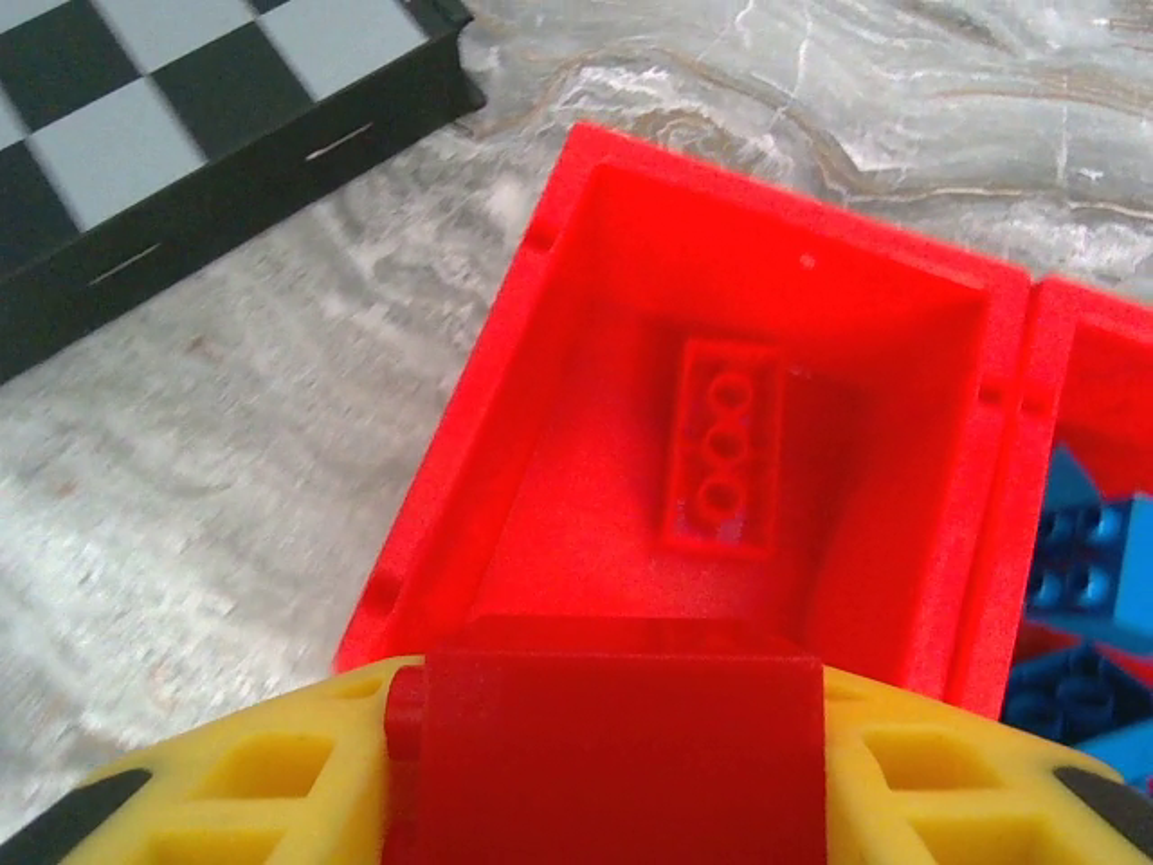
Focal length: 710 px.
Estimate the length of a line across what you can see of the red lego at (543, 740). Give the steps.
Physical span ≈ 4.3 cm
Edges: (390, 740), (824, 740)
Span in pixels = 824 - 390 = 434 px
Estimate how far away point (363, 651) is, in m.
0.14
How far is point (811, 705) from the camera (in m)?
0.07
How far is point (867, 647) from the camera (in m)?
0.17
